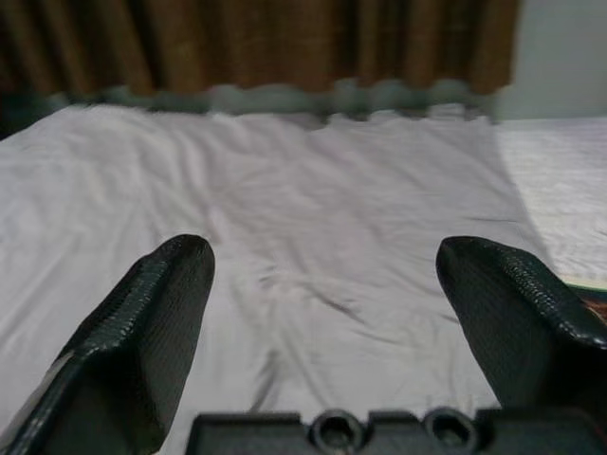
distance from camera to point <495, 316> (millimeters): 76
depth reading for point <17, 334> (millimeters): 480
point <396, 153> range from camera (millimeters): 843
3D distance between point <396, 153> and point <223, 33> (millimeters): 568
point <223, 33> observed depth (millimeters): 1011
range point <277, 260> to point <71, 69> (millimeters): 925
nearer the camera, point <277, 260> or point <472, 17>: point <277, 260>
